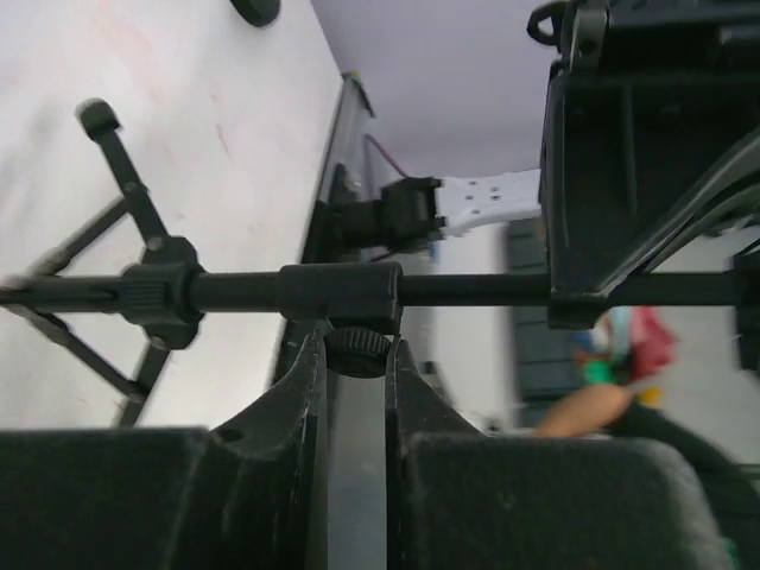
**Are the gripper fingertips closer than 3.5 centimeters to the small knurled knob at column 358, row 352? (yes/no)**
yes

